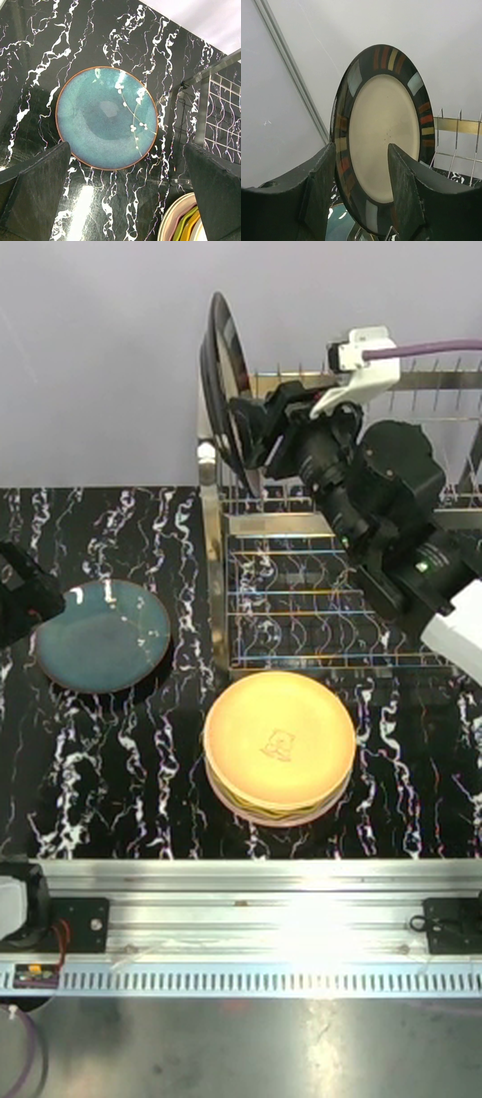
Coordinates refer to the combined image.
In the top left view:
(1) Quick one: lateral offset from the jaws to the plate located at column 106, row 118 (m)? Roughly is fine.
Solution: 0.05 meters to the left
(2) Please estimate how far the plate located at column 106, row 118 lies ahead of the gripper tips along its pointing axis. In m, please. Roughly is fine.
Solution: About 0.19 meters
